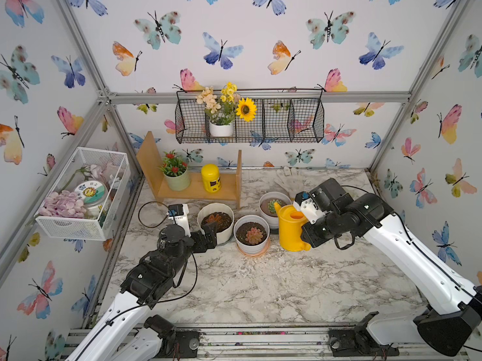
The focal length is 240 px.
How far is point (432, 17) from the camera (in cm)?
76.1
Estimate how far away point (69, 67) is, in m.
0.791
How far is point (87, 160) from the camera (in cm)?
78.8
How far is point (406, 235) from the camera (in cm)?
45.7
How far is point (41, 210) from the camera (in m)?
0.592
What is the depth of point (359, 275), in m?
0.897
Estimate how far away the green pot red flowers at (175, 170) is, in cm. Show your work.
Edges: (163, 176), (187, 165)
Real size: about 10.4 cm
Size in pixels = sqrt((187 - 163)^2 + (176 - 165)^2) = 26 px
Depth = focal length * real size / size in pixels = 240 * 10.4 / 26 = 96.0 cm
